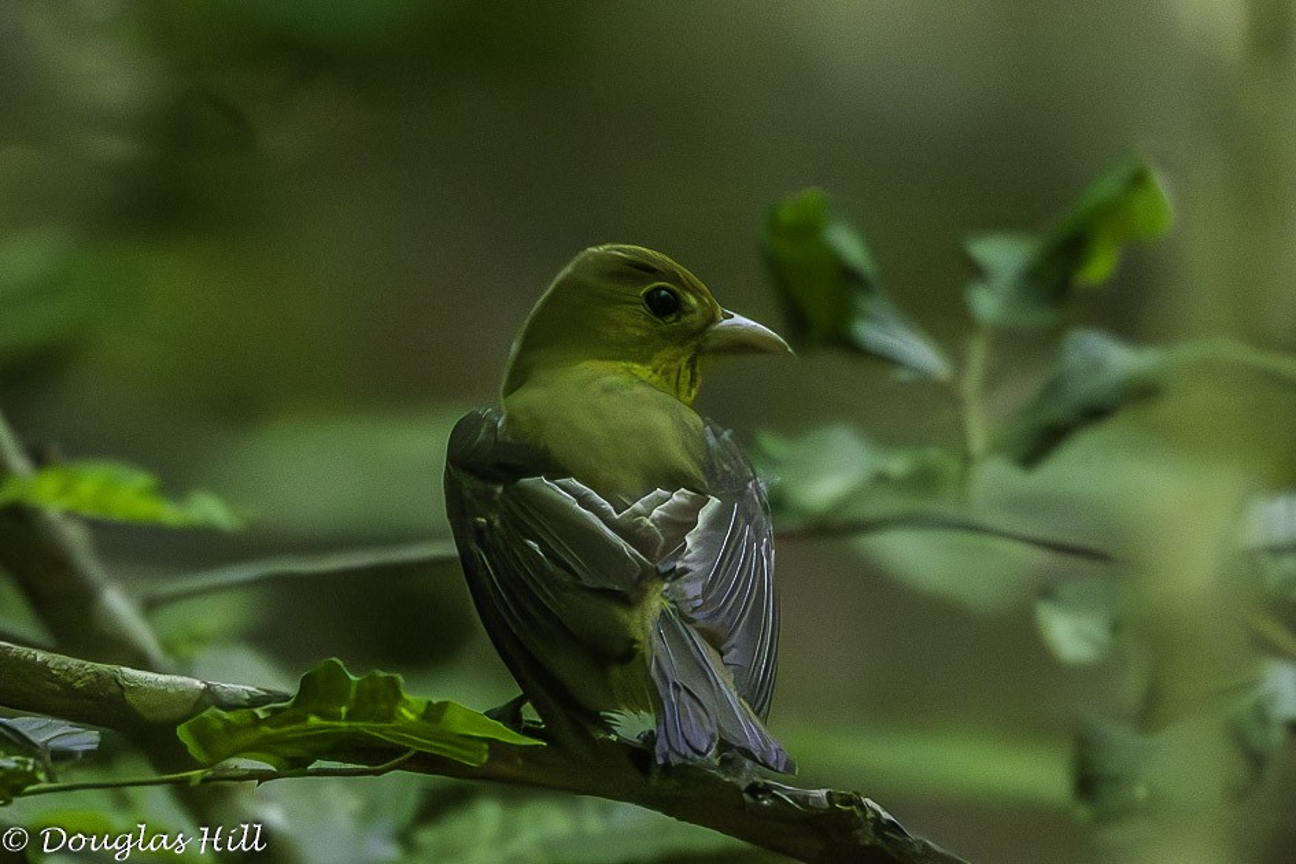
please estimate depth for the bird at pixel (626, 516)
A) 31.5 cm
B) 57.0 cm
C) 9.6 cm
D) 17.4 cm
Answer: A
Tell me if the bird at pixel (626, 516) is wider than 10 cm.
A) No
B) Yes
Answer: A
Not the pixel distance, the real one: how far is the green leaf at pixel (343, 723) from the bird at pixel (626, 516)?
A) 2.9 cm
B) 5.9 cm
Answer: B
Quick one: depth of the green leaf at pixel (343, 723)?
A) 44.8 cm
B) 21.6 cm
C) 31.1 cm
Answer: C
